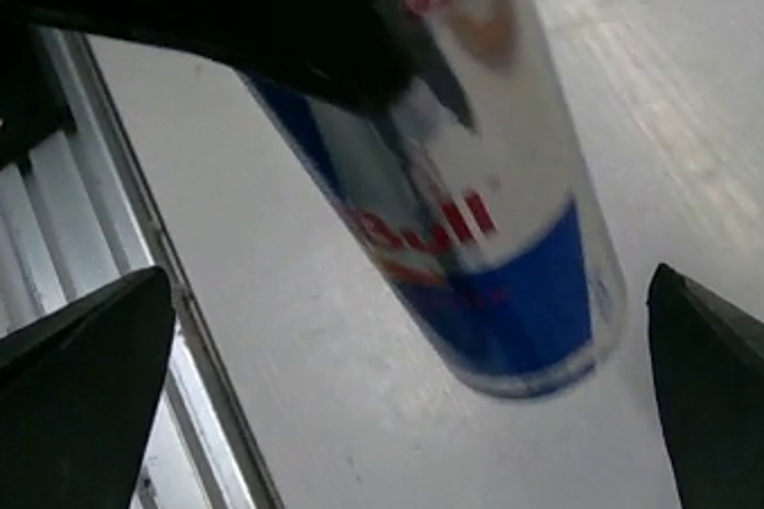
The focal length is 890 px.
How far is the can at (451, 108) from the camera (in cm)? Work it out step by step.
Actual span ≈ 4.7 cm
Edges: (301, 159), (556, 74)
Apparent span = √((556 − 301)² + (159 − 74)²) = 269 px
Distance from the camera = focal length × actual span / apparent span = 890 × 4.7 / 269 = 15.6 cm
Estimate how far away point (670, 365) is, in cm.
13.2
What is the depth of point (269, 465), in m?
0.363
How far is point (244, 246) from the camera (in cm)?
39.1
